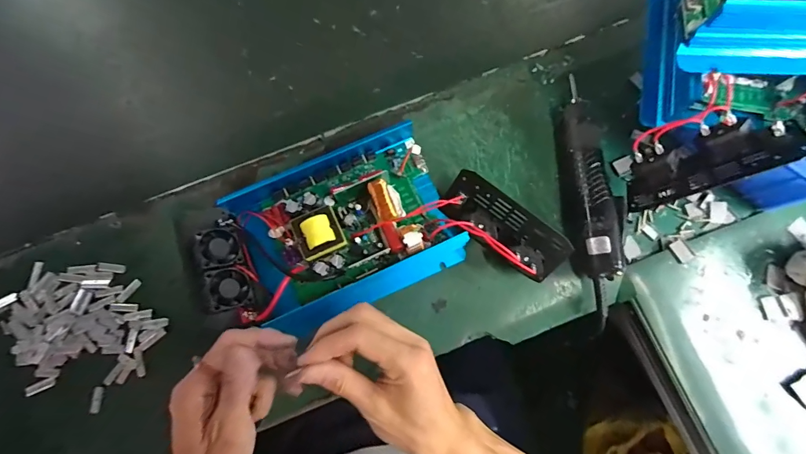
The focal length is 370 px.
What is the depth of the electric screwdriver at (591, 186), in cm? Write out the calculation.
Edges: (582, 101), (602, 330)
Real span across the line of sight: about 25.7 cm
Apparent span = sqrt((602 - 582)^2 + (330 - 101)^2) = 230 px
Distance from the camera = focal length * real span / apparent span = 370 * 25.7 / 230 = 41.3 cm
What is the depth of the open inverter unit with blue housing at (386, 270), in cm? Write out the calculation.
Edges: (262, 323), (471, 239)
Real span across the line of sight: about 23.8 cm
Apparent span = sqrt((471 - 262)^2 + (323 - 239)^2) = 225 px
Distance from the camera = focal length * real span / apparent span = 370 * 23.8 / 225 = 39.1 cm
